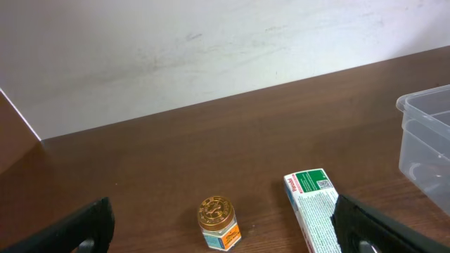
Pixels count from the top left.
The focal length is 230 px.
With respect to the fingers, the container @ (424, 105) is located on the right.
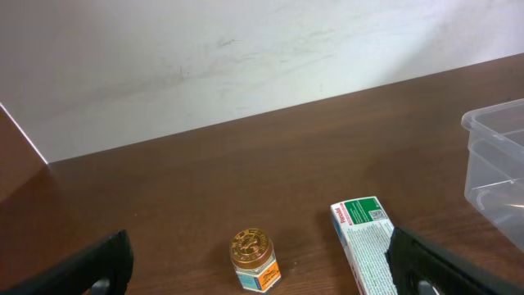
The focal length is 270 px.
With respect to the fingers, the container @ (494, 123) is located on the right.
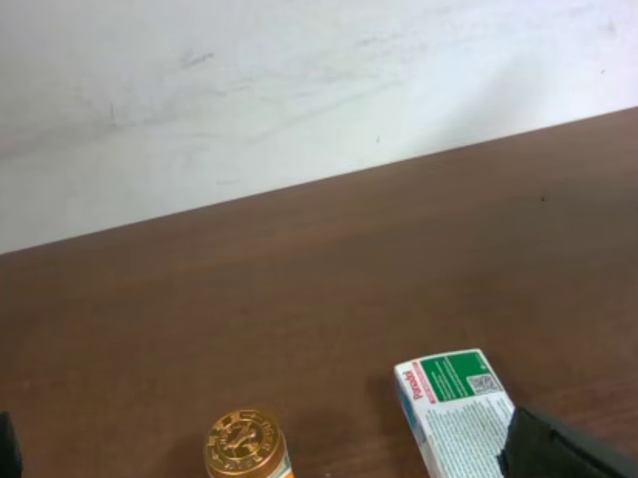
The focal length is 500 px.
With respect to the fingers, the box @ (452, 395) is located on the right.
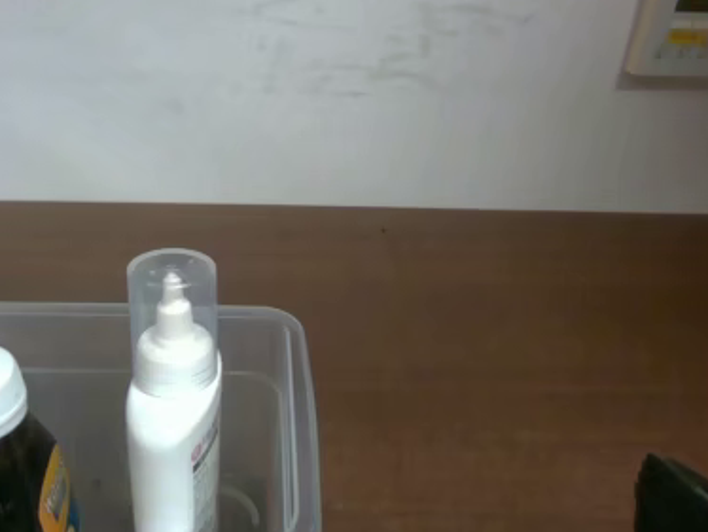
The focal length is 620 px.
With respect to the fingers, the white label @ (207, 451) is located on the left.
